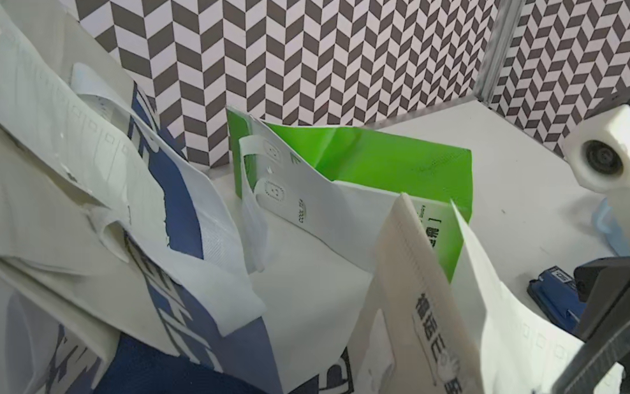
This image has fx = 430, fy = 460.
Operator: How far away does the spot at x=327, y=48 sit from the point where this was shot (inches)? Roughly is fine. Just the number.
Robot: 23
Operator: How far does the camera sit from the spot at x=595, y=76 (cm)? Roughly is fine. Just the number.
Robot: 64
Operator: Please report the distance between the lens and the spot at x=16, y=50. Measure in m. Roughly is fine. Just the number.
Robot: 0.20
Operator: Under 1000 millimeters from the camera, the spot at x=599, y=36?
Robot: Yes.
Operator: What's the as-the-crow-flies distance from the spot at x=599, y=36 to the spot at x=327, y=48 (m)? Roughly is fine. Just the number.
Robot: 0.45
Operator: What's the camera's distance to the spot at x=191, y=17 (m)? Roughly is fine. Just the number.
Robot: 0.47
